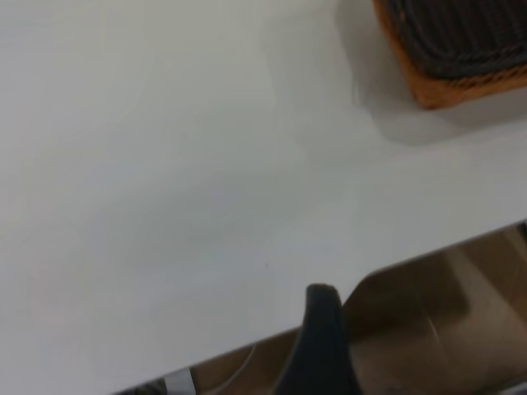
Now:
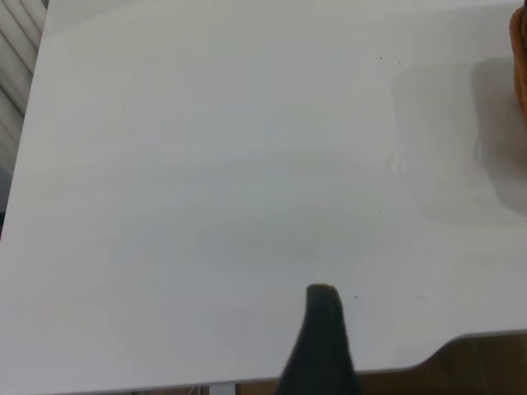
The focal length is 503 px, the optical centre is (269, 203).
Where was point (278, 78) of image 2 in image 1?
[142, 53]
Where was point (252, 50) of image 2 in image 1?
[107, 27]
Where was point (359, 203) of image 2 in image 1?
[252, 169]
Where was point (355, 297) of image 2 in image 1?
[267, 263]
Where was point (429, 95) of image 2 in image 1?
[298, 44]
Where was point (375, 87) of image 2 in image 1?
[243, 45]
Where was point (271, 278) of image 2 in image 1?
[181, 265]
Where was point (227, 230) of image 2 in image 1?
[125, 227]
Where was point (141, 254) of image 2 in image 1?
[38, 274]
